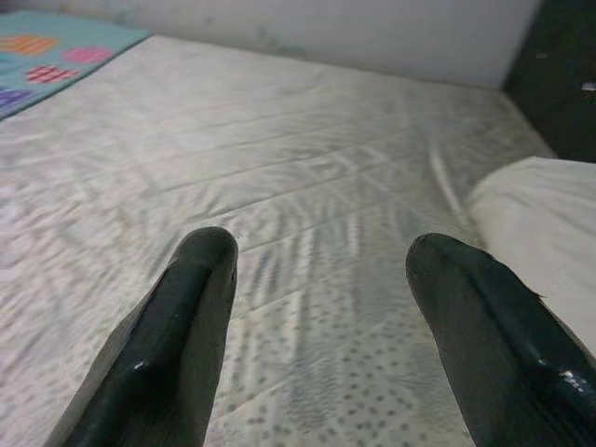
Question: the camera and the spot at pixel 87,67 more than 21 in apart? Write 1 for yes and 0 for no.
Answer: 1

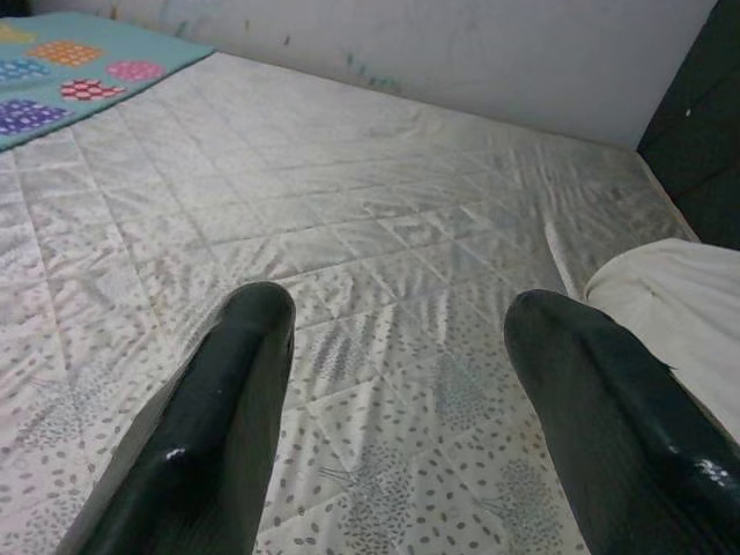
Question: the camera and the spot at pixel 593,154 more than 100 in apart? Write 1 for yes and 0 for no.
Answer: 0

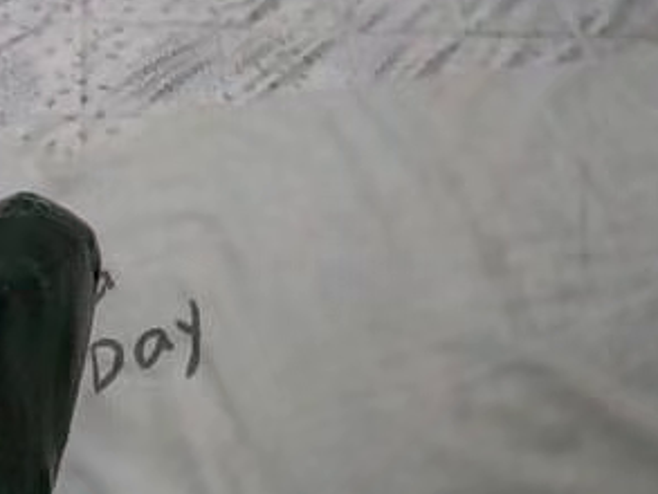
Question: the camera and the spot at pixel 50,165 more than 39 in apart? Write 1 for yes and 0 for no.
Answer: 0

